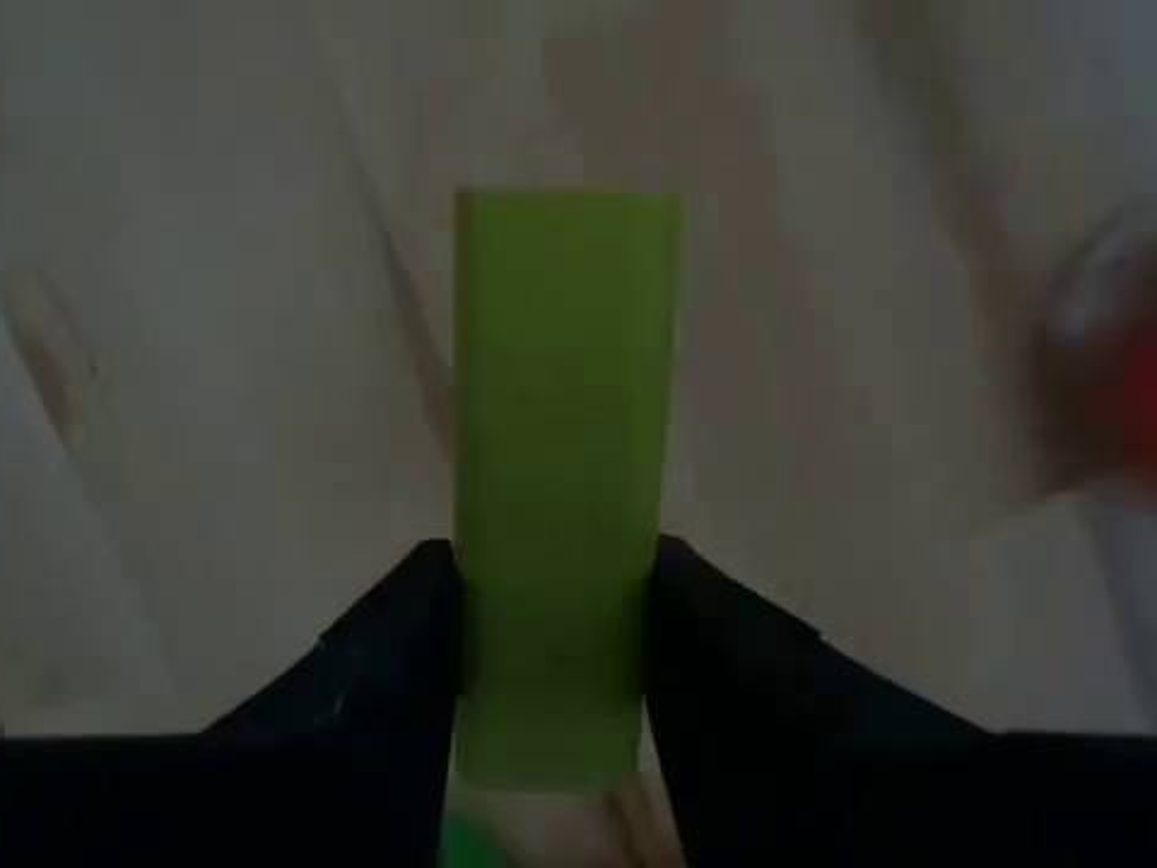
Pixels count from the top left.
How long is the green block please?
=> ~7.3 centimetres
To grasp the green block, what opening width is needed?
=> ~2.4 centimetres
